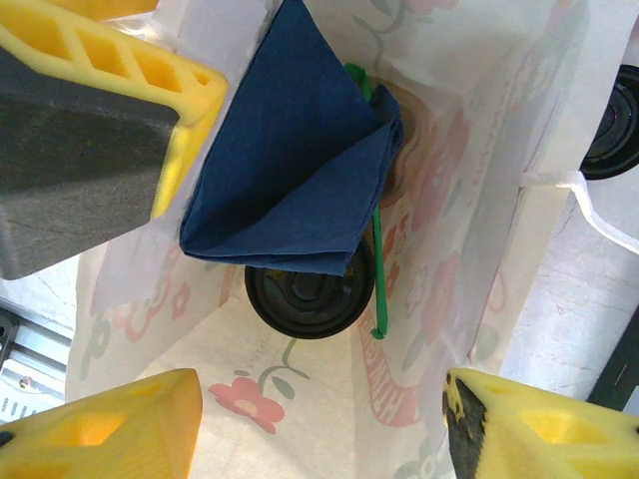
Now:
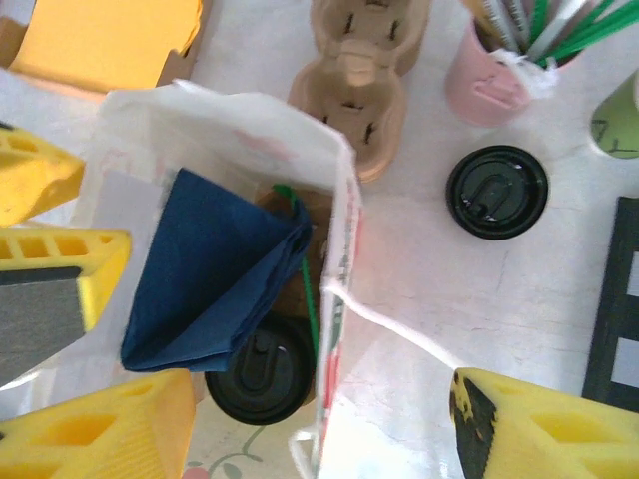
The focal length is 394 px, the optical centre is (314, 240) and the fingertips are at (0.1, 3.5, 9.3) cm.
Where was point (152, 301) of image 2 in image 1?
[223, 173]
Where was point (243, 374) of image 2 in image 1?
[292, 281]
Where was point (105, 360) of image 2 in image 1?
[162, 238]
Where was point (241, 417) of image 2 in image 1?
[282, 327]
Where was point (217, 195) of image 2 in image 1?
[316, 45]
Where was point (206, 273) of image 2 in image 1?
[281, 152]
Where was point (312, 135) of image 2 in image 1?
out of view
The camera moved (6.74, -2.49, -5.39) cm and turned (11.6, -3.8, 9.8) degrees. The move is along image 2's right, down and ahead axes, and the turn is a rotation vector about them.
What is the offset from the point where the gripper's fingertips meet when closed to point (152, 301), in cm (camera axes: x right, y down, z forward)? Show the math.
Match in image 1: (223, 173)
Lens distortion: small
Without the rotation = (223, 173) rotated by (-11.6, 3.8, -9.8) degrees = (248, 267)
Parallax in x = 248 − 152 = 96 px
Pixels from centre = 248 − 314 = -66 px
Depth = (focal length × move right − pixels from centre × move ahead) ÷ parallax = (394 × 6.74 − (-66) × (-5.39)) ÷ 96 = (2655.56 − 355.74) ÷ 96 = 2299.82 ÷ 96 = 24.0 cm
Right of the camera = (x − centre x) × depth ÷ focal length = (152 − 314) × 24.0 ÷ 394 = -9.9 cm
Down from the camera = (y − centre y) × depth ÷ focal length = (301 − 240) × 24.0 ÷ 394 = 3.7 cm
From the fingertips = (right, down, depth) − fingertips = (-9.9, 3.7, 24.0) − (0.1, 3.5, 9.3) = (-10.0, 0.2, 14.7) cm
Between the fingers? no
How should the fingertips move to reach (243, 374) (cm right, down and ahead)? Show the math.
Match in image 1: (292, 281)
Lens distortion: small
Without the rotation = (292, 281) rotated by (-11.6, 3.8, -9.8) degrees = (332, 365)
Parallax in x = 332 − 243 = 89 px
Pixels from centre = 332 − 314 = 18 px
Depth = (focal length × move right − pixels from centre × move ahead) ÷ parallax = (394 × 6.74 − 18 × (-5.39)) ÷ 89 = (2655.56 − (-97.02)) ÷ 89 = 2752.58 ÷ 89 = 30.9 cm
Right of the camera = (x − centre x) × depth ÷ focal length = (243 − 314) × 30.9 ÷ 394 = -5.6 cm
Down from the camera = (y − centre y) × depth ÷ focal length = (374 − 240) × 30.9 ÷ 394 = 10.5 cm
From the fingertips = (right, down, depth) − fingertips = (-5.6, 10.5, 30.9) − (0.1, 3.5, 9.3) = (-5.7, 7.0, 21.6) cm
Between the fingers? no
